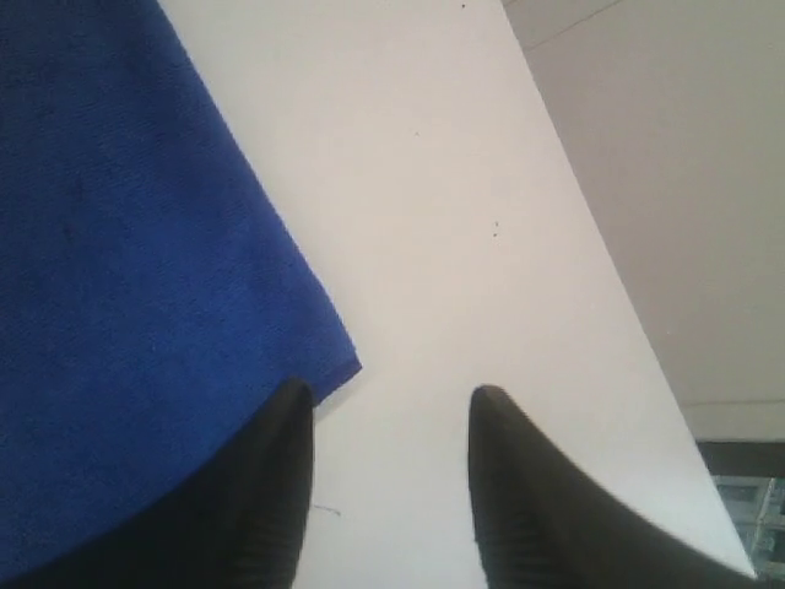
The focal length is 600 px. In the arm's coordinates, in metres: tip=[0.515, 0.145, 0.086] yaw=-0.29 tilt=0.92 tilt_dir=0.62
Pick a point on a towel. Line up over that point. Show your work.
Towel: pixel (136, 284)
Going straight down, the gripper lands at: (219, 439)
Offset right in the picture ≈ -0.031 m
Offset up in the picture ≈ 0.039 m
Picture right, in the arm's axes = (cos(yaw), sin(yaw)) = (cos(-0.29), sin(-0.29)) = (0.958, -0.286)
Picture up, in the arm's axes = (-sin(yaw), cos(yaw)) = (0.286, 0.958)
Move = offset right × picture right + offset up × picture up = -0.031 × (0.958, -0.286) + 0.039 × (0.286, 0.958) = (-0.019, 0.046) m
New position = tip + move = (0.515, 0.145) + (-0.019, 0.046) = (0.496, 0.191) m
Distance to move = √((-0.019)² + 0.046²) = 0.050 m
Lined up already (within 0.02 m)? 0.050 ≥ 0.02, so no
